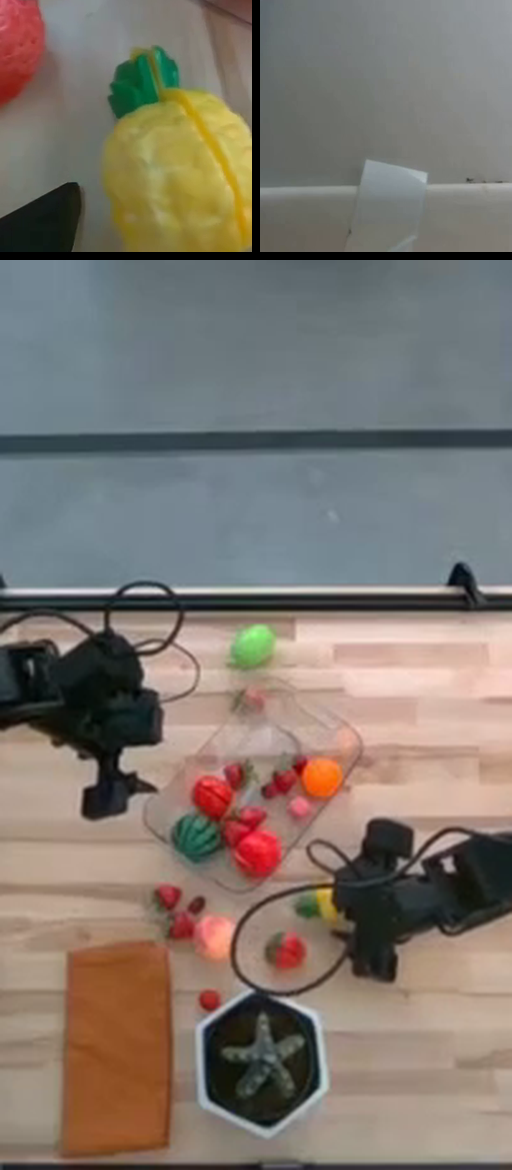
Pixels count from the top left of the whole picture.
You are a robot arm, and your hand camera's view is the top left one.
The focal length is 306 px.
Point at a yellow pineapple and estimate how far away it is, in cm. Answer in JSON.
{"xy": [185, 201], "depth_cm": 7.2}
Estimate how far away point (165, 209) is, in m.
0.07
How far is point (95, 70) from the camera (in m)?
0.13
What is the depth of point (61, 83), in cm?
12.4
